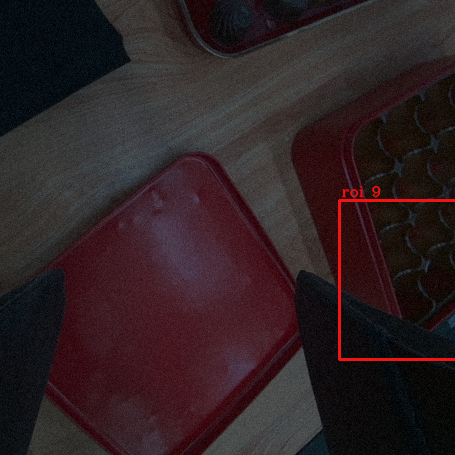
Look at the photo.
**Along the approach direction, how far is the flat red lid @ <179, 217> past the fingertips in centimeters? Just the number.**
11.2

